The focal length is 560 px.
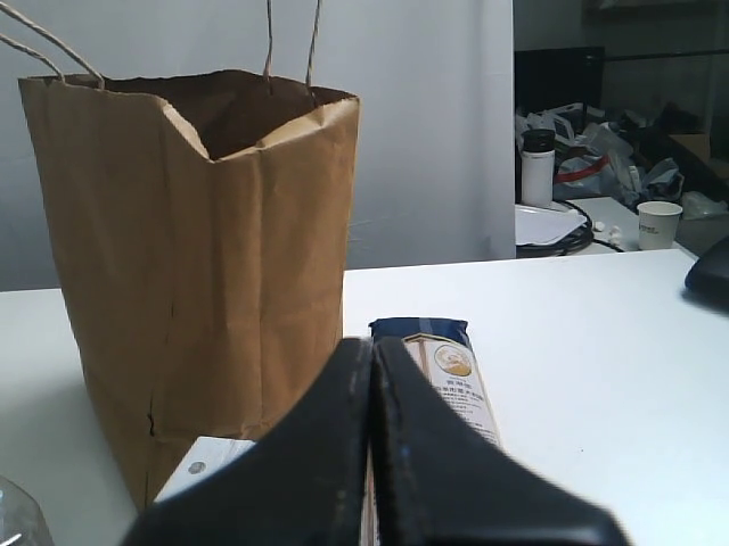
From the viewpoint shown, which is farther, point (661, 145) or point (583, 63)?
point (583, 63)

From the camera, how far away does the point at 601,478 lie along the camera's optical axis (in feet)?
1.231

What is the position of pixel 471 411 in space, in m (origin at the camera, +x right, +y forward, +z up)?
(0.079, 0.415, -0.120)

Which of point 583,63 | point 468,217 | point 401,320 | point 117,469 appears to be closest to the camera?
point 117,469

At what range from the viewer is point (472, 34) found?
2.666 feet

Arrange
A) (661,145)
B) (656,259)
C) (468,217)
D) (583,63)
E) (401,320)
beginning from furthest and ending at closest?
(583,63) > (661,145) > (468,217) > (656,259) > (401,320)

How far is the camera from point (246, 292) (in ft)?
1.036

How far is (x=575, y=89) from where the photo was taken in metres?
2.774

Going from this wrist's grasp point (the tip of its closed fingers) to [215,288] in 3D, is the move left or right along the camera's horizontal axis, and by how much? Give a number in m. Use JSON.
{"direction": "left", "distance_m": 0.082}

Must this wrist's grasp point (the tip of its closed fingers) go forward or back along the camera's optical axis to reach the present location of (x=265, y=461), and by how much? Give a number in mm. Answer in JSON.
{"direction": "back", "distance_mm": 51}

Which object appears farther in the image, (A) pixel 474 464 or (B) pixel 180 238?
(B) pixel 180 238

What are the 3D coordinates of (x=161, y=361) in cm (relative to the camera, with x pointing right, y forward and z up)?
(-12.0, 33.6, -6.7)

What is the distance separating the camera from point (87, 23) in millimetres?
829

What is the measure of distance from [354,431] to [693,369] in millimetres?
491

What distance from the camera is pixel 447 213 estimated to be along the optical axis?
91.6 centimetres

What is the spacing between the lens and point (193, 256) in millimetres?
307

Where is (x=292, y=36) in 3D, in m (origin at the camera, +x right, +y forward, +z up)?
(-0.104, 0.828, 0.312)

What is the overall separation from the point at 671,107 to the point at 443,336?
9.134ft

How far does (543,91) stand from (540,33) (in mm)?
271

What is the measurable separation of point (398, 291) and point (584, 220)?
0.688m

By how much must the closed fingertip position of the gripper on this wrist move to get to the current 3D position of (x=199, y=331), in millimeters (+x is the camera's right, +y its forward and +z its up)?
(-94, 199, -13)

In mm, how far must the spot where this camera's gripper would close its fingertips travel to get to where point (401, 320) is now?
426

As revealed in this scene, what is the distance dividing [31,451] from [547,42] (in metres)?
2.785

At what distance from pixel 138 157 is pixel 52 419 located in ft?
0.920

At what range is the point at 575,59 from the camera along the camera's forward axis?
8.948ft

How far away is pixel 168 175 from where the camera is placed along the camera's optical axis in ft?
0.998

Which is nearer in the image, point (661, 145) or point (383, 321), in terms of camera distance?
point (383, 321)
